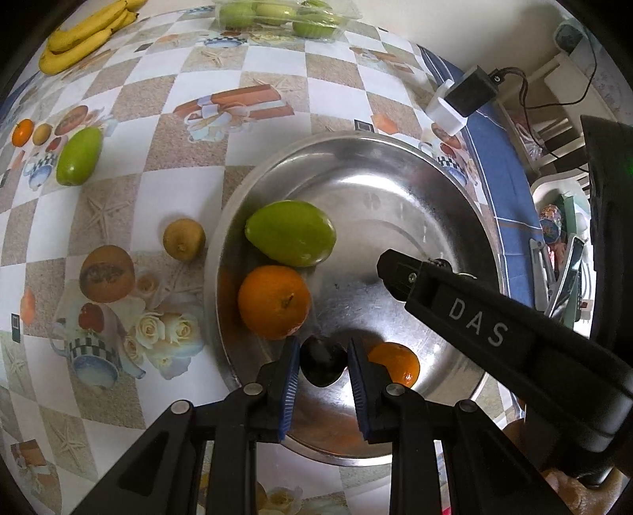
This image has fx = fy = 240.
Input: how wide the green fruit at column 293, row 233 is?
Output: 0.049 m
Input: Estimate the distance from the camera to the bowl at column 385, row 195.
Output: 0.187 m
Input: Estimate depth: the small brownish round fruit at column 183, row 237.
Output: 0.120 m
